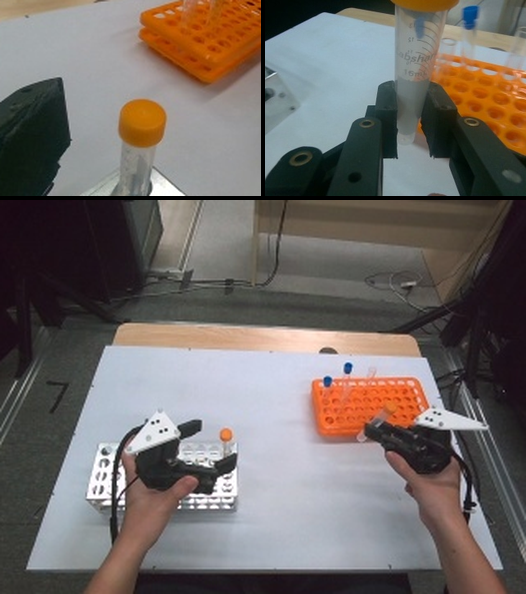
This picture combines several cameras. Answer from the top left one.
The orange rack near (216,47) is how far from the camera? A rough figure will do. 34 centimeters.
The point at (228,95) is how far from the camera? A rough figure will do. 35 centimeters.
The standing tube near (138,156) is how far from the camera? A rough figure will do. 14 centimeters.
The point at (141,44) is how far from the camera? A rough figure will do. 41 centimeters.
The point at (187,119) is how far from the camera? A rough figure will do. 31 centimeters.
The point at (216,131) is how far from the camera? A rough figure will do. 30 centimeters.
